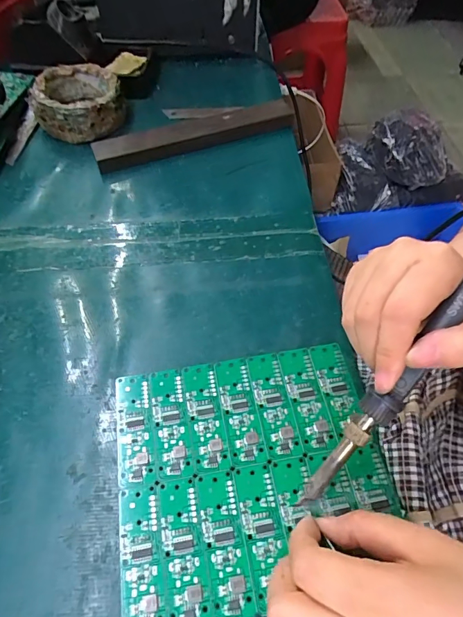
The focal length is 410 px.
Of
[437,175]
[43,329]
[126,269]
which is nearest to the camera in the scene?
[43,329]

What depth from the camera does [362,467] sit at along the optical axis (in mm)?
234

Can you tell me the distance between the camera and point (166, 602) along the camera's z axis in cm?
19.8

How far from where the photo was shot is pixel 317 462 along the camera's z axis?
236 millimetres

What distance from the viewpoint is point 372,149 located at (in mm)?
1039

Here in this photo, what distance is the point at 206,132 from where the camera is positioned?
409 millimetres

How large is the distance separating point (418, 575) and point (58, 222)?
0.347 m

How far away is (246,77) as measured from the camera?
1.696 ft

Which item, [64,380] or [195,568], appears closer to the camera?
[195,568]

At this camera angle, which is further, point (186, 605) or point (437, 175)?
point (437, 175)

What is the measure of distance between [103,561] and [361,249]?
106.1cm

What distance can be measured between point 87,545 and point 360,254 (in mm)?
1078

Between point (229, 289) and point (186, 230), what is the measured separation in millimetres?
74

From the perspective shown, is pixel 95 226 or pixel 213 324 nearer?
pixel 213 324

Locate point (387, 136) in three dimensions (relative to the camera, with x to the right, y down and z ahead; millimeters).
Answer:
(388, -427, 1006)

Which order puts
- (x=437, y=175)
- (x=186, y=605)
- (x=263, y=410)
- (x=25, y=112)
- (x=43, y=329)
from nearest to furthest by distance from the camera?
(x=186, y=605)
(x=263, y=410)
(x=43, y=329)
(x=25, y=112)
(x=437, y=175)

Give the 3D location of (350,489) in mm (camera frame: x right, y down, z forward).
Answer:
(67, 101, 228)

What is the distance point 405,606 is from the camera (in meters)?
0.143

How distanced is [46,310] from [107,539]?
16.3cm

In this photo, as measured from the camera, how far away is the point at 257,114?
422mm

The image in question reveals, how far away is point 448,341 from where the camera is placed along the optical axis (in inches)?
7.66

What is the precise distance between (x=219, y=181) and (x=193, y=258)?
9.6cm

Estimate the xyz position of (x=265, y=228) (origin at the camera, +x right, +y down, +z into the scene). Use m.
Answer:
(0.030, -0.070, 0.354)
